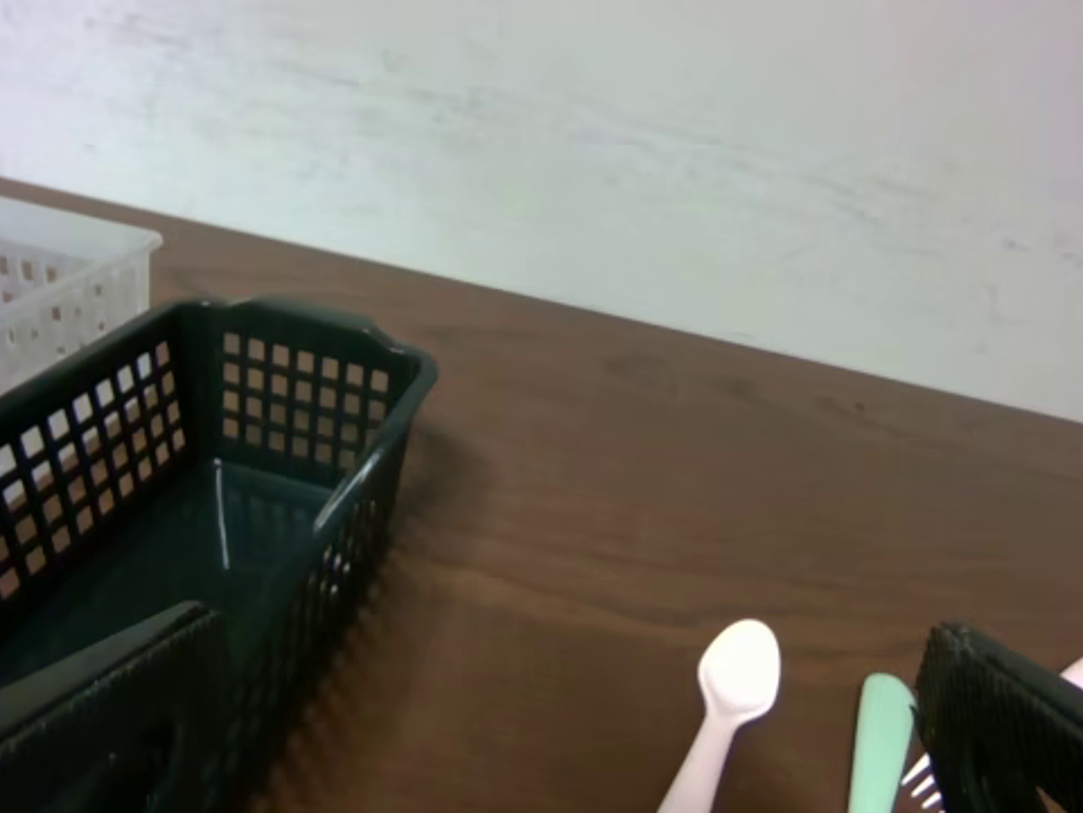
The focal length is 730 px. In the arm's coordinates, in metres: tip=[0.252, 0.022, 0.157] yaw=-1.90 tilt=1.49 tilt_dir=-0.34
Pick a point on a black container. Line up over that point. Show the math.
Black container: pixel (120, 540)
Where the gripper would land: below the picture
Error right in the picture ≈ -0.176 m
Error up in the picture ≈ 0.177 m
Picture right, in the arm's axes = (cos(yaw), sin(yaw)) = (cos(-1.90), sin(-1.90)) = (-0.323, -0.946)
Picture up, in the arm's axes = (-sin(yaw), cos(yaw)) = (0.946, -0.323)
Move = error right × picture right + error up × picture up = -0.176 × (-0.323, -0.946) + 0.177 × (0.946, -0.323) = (0.224, 0.109) m
New position = tip + move = (0.252, 0.022) + (0.224, 0.109) = (0.476, 0.131) m
Length of the move = √(0.224² + 0.109²) = 0.249 m
Lined up to begin with (within 0.02 m)? 0.249 ≥ 0.02, so no
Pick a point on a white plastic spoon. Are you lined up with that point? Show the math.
White plastic spoon: pixel (738, 674)
Where the gripper would land: below the picture
Error right in the picture ≈ 0.091 m
Error up in the picture ≈ 0.145 m
Picture right, in the arm's axes = (cos(yaw), sin(yaw)) = (cos(-1.90), sin(-1.90)) = (-0.323, -0.946)
Picture up, in the arm's axes = (-sin(yaw), cos(yaw)) = (0.946, -0.323)
Move = error right × picture right + error up × picture up = 0.091 × (-0.323, -0.946) + 0.145 × (0.946, -0.323) = (0.108, -0.133) m
New position = tip + move = (0.252, 0.022) + (0.108, -0.133) = (0.360, -0.111) m
Length of the move = √(0.108² + (-0.133)²) = 0.171 m
Lined up (within 0.02 m)? 0.171 ≥ 0.02, so no
